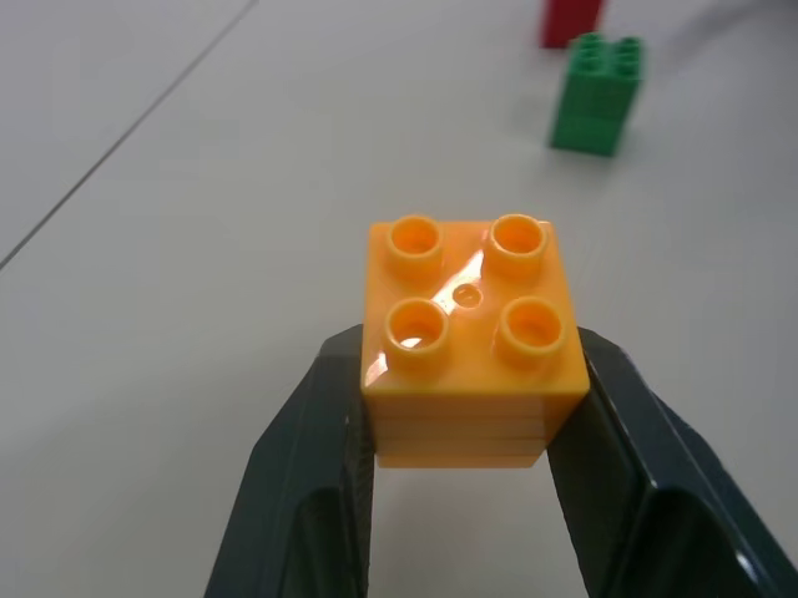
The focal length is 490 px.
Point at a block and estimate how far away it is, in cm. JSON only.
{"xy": [471, 366], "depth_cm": 7.0}
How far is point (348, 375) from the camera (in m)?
0.07
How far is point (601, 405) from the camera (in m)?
0.07
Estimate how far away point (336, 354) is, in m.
0.08
